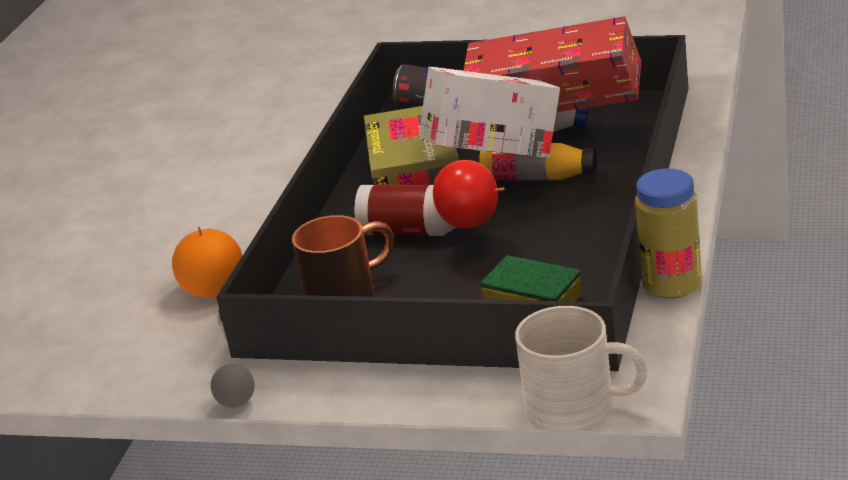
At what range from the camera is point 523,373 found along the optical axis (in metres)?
1.46

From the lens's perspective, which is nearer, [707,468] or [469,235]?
[469,235]

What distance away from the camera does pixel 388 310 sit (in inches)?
61.38

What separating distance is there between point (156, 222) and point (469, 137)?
414 mm

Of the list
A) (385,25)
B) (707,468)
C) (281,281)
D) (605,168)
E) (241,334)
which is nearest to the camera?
(241,334)

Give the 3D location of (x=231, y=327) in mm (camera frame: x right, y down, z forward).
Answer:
(-195, 89, 1620)

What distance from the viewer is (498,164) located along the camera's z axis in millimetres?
1850

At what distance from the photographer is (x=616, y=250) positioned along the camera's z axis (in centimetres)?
171.0

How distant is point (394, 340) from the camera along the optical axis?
157.7 cm

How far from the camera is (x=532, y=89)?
1.76 meters

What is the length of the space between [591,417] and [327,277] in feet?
1.13

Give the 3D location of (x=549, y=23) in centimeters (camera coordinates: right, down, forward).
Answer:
(17.7, -30.5, 225.3)

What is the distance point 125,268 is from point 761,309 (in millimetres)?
1533

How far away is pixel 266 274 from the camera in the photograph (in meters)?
1.72

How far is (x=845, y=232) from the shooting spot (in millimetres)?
3195

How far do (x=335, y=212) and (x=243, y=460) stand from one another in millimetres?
1078

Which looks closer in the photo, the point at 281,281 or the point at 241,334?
the point at 241,334
